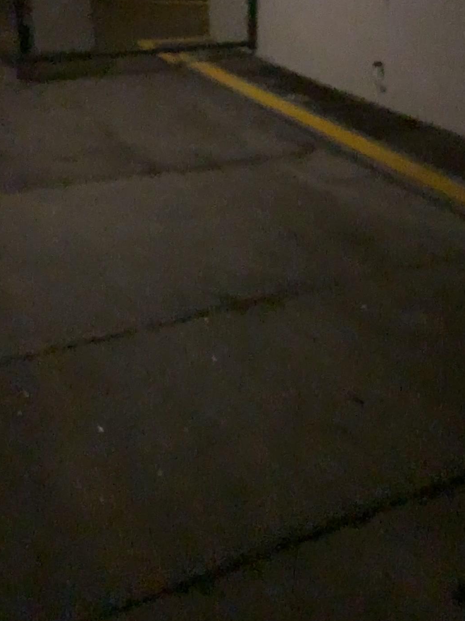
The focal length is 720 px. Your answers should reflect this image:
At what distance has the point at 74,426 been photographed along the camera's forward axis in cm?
223

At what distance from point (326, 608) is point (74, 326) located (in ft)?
4.93

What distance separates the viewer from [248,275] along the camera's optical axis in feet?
10.3

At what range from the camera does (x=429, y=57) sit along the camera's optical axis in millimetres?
4767

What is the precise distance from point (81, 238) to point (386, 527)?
220cm

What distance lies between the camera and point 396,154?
15.3ft

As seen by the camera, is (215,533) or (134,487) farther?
(134,487)

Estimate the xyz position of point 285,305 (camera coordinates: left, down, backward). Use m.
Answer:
(-0.21, -0.02, -2.89)

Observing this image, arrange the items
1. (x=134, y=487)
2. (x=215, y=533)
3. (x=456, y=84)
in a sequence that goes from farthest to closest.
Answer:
(x=456, y=84) > (x=134, y=487) > (x=215, y=533)

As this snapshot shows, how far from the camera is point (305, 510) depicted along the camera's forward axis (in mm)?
1905

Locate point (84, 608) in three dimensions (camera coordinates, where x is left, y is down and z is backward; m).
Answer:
(0.33, 0.66, -1.66)

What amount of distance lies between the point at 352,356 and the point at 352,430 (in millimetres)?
415

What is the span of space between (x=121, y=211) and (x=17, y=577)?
240cm

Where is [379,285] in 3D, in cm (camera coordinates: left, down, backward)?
(-62, -10, -304)

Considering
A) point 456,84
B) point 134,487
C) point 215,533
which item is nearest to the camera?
point 215,533

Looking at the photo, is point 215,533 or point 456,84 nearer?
point 215,533

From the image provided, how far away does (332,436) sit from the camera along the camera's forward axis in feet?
7.10

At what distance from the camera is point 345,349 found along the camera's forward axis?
8.51 ft

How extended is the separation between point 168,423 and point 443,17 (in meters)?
3.61

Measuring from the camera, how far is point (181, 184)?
168 inches

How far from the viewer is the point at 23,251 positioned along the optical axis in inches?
133

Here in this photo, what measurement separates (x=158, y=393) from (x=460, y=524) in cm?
100
